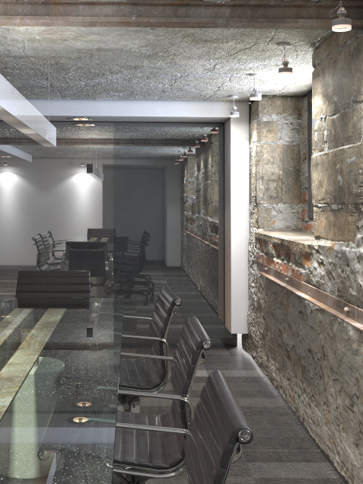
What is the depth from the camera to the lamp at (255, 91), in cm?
450.5
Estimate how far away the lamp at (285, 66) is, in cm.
363.3
